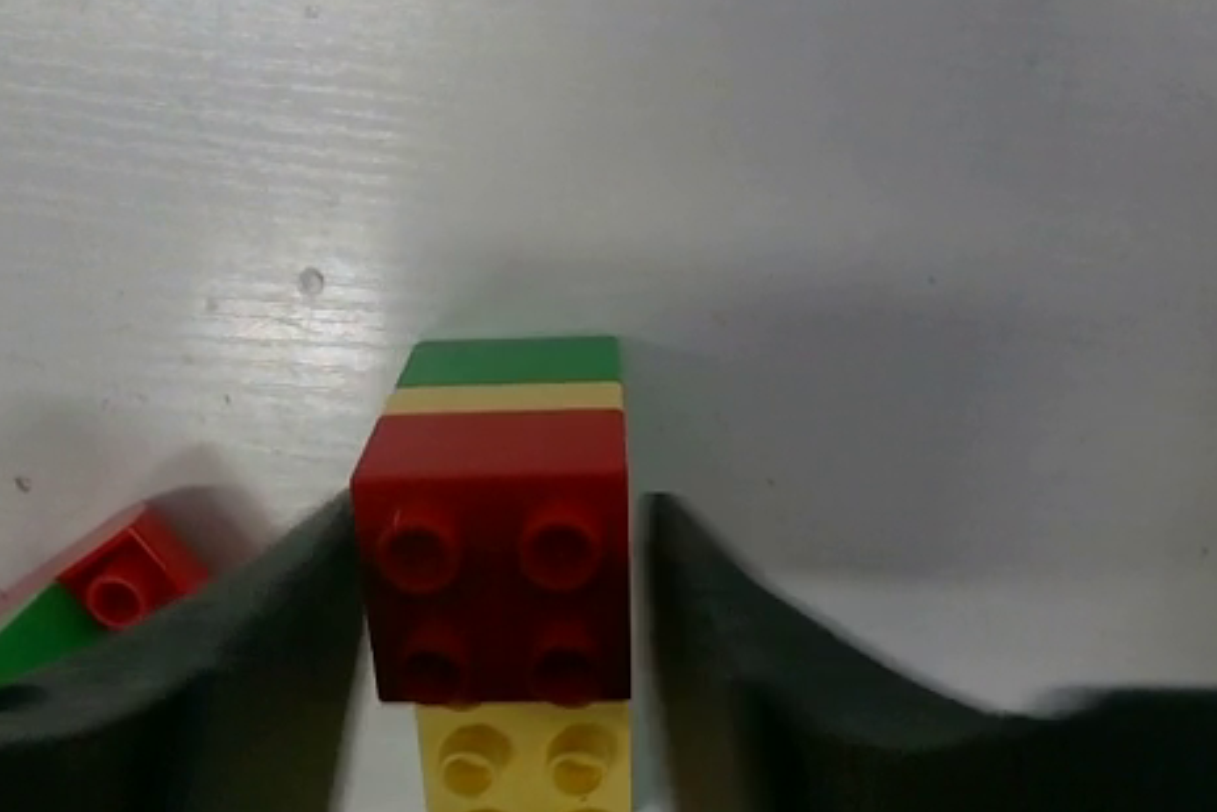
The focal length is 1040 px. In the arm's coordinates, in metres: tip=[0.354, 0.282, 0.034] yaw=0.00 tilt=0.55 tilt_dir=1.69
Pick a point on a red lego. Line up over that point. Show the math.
Red lego: pixel (490, 513)
Going straight down, the gripper lands at: (506, 516)
Error right in the picture ~ 0.002 m
Error up in the picture ~ 0.013 m
Picture right, in the arm's axes = (cos(yaw), sin(yaw)) = (cos(0.00), sin(0.00)) = (1.000, 0.000)
Picture up, in the arm's axes = (-sin(yaw), cos(yaw)) = (0.000, 1.000)
Move = error right * picture right + error up * picture up = 0.002 * (1.000, 0.000) + 0.013 * (0.000, 1.000) = (0.002, 0.013) m
Target = tip + move = (0.354, 0.282) + (0.002, 0.013) = (0.356, 0.295) m
Distance to move = sqrt(0.002**2 + 0.013**2) = 0.013 m
Lined up before moving (within 0.02 m)? 0.013 < 0.02, so yes
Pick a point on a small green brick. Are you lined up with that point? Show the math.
Small green brick: pixel (508, 361)
Going straight down, the gripper lands at: (506, 516)
Error right in the picture ~ 0.000 m
Error up in the picture ~ 0.022 m
Picture right, in the arm's axes = (cos(yaw), sin(yaw)) = (cos(0.00), sin(0.00)) = (1.000, 0.000)
Picture up, in the arm's axes = (-sin(yaw), cos(yaw)) = (0.000, 1.000)
Move = error right * picture right + error up * picture up = 0.000 * (1.000, 0.000) + 0.022 * (0.000, 1.000) = (0.000, 0.022) m
Target = tip + move = (0.354, 0.282) + (0.000, 0.022) = (0.354, 0.304) m
Distance to move = sqrt(0.000**2 + 0.022**2) = 0.022 m
Lined up (within 0.02 m)? 0.022 >= 0.02, so no
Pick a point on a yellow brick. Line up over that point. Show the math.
Yellow brick: pixel (527, 781)
Going straight down, the gripper lands at: (506, 516)
Error right in the picture ~ 0.004 m
Error up in the picture ~ -0.035 m
Picture right, in the arm's axes = (cos(yaw), sin(yaw)) = (cos(0.00), sin(0.00)) = (1.000, 0.000)
Picture up, in the arm's axes = (-sin(yaw), cos(yaw)) = (0.000, 1.000)
Move = error right * picture right + error up * picture up = 0.004 * (1.000, 0.000) + (-0.035) * (0.000, 1.000) = (0.004, -0.035) m
Target = tip + move = (0.354, 0.282) + (0.004, -0.035) = (0.358, 0.247) m
Distance to move = sqrt(0.004**2 + (-0.035)**2) = 0.035 m
Lined up before moving (within 0.02 m)? 0.035 >= 0.02, so no
